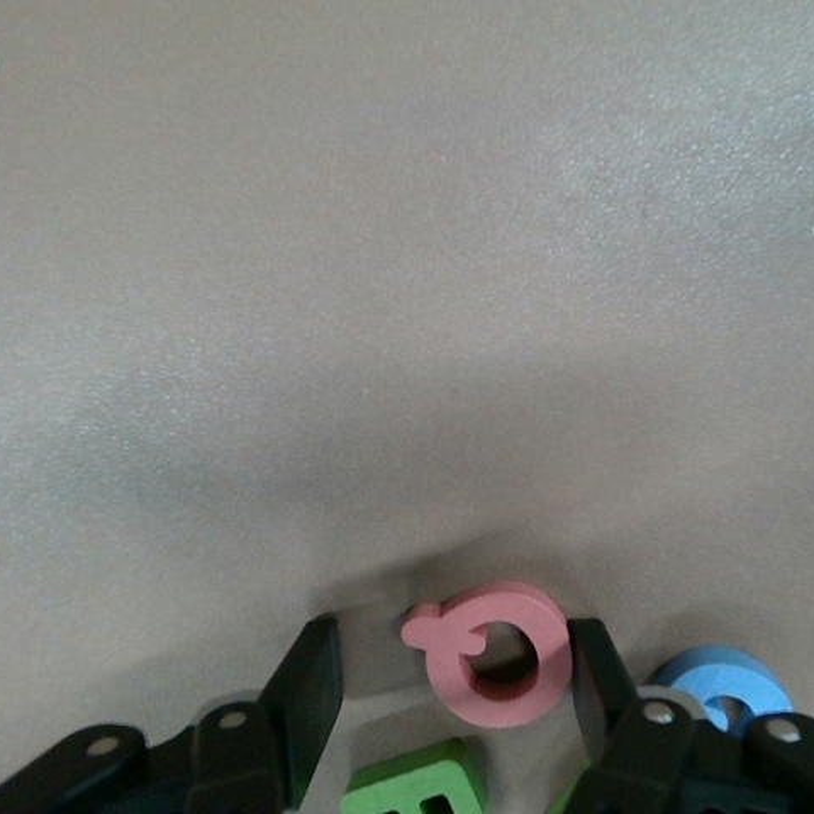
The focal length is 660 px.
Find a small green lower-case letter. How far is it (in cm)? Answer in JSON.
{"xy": [436, 779], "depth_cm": 15.0}
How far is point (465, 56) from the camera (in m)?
0.135
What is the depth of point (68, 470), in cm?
15.0
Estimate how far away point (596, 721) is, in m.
0.123
